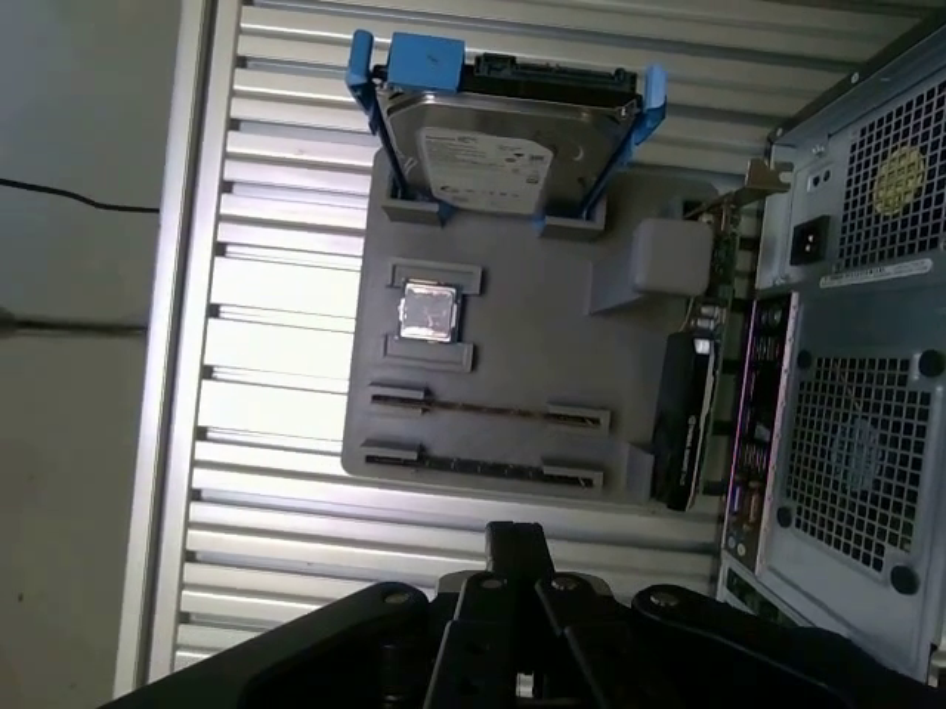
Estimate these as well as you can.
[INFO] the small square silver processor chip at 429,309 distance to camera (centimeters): 35.0
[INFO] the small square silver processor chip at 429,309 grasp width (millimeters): 34
